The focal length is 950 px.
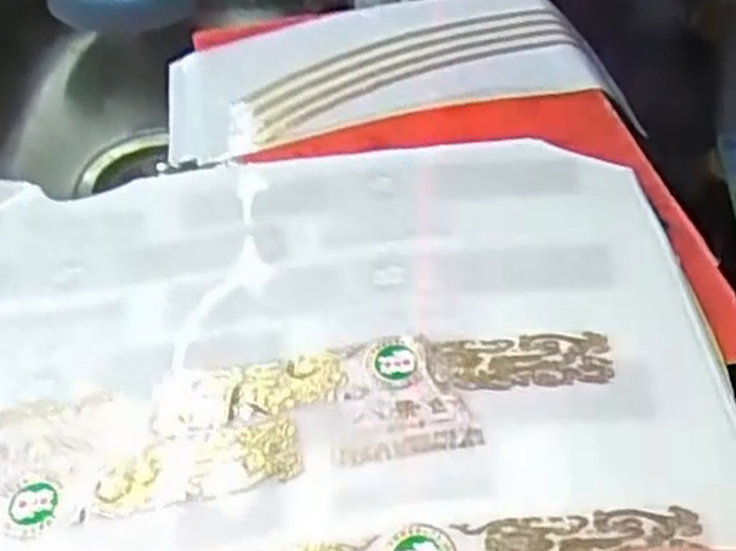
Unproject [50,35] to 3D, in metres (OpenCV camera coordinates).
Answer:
(-0.235, -0.178, 0.713)

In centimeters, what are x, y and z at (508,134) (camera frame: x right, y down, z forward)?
(7.2, -7.3, 48.3)

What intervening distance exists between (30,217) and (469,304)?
22.1 centimetres

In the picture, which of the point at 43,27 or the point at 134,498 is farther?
the point at 43,27

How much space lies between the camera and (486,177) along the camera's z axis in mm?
456

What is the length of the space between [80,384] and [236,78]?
0.26 m

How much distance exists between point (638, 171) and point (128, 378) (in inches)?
10.21

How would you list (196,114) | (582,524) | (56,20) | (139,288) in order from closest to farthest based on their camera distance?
(582,524) < (139,288) < (196,114) < (56,20)

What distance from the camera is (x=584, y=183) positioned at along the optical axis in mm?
448

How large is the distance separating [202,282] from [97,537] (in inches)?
4.67

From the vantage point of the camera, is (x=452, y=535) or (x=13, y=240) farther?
(x=13, y=240)

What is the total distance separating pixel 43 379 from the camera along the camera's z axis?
385 millimetres

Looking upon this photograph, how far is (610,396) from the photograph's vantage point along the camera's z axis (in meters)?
0.35

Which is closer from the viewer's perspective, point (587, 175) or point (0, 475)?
point (0, 475)

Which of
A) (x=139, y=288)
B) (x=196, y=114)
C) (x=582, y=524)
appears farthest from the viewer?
(x=196, y=114)

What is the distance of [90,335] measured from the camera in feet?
1.32

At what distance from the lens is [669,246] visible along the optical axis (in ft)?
1.36

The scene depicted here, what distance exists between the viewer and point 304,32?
0.59m

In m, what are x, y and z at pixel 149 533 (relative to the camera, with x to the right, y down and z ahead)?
(-0.075, 0.089, 0.334)

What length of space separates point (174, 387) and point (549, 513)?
0.15 meters

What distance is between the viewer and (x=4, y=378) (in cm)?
39.1

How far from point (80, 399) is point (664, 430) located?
222 mm

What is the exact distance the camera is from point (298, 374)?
0.37m
